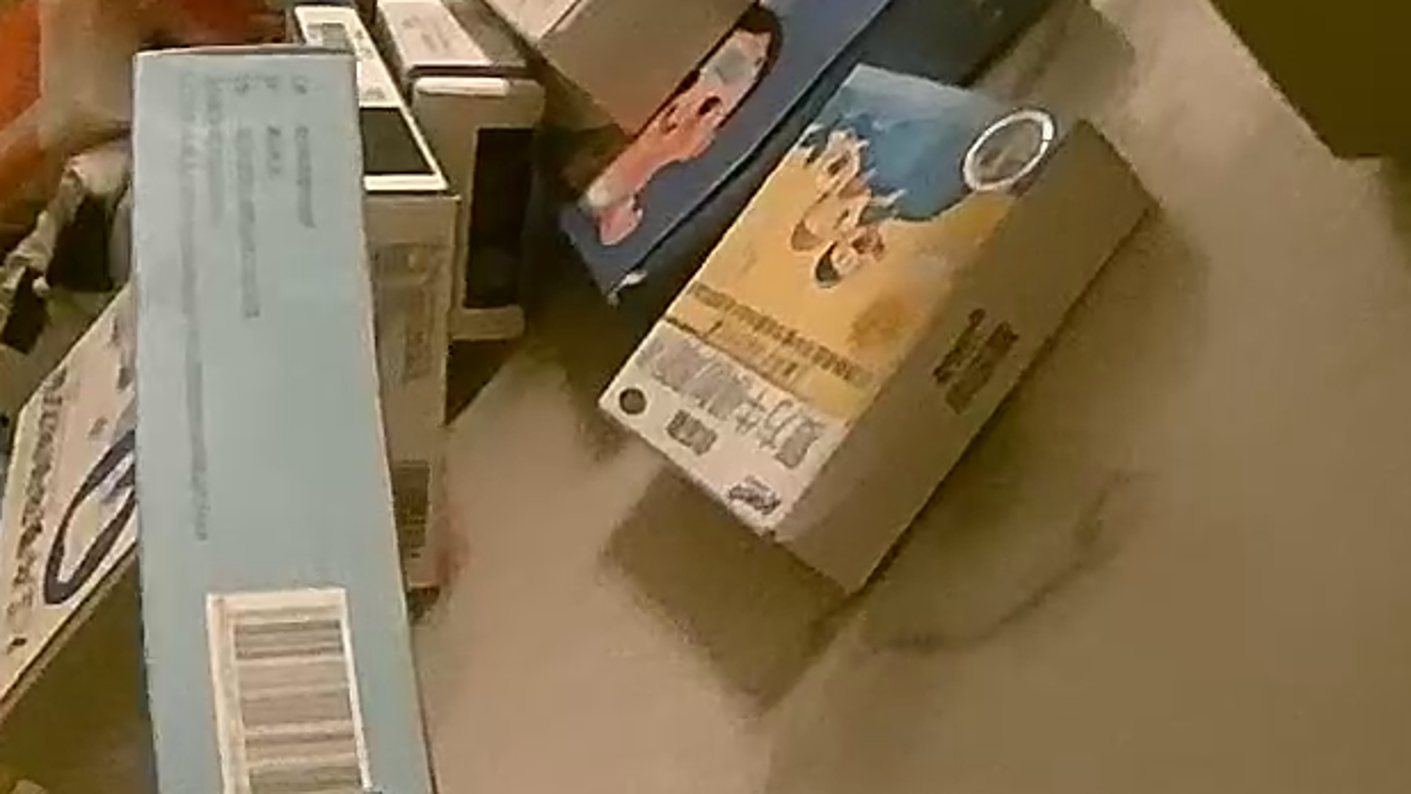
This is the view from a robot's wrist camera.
Prompt: Could you tell me whether the cardboard box at (920, 243) would fit into a gap 40 millimetres wide? Yes or no?
Response: No

